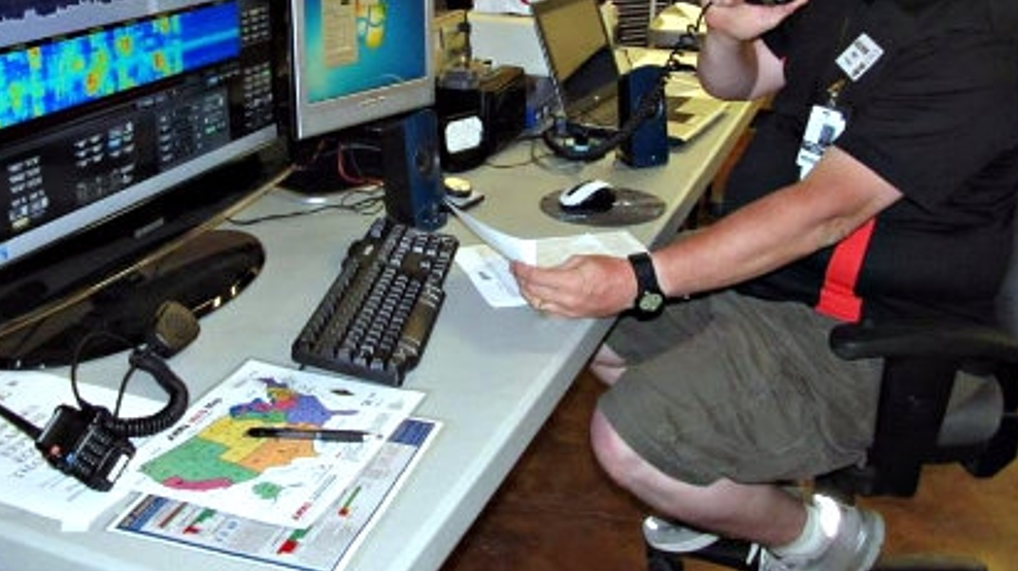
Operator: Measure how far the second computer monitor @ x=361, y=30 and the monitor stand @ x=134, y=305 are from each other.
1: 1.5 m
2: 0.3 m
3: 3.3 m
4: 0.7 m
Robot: 4
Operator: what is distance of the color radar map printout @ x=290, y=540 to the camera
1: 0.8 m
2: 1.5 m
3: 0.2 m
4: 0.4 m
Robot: 2
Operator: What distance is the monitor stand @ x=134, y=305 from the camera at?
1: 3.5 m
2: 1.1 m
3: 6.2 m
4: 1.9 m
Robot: 4
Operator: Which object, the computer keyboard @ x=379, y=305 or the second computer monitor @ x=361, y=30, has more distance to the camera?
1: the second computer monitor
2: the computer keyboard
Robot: 1
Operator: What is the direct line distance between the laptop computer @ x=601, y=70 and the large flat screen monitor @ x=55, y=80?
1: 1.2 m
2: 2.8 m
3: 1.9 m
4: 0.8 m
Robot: 1
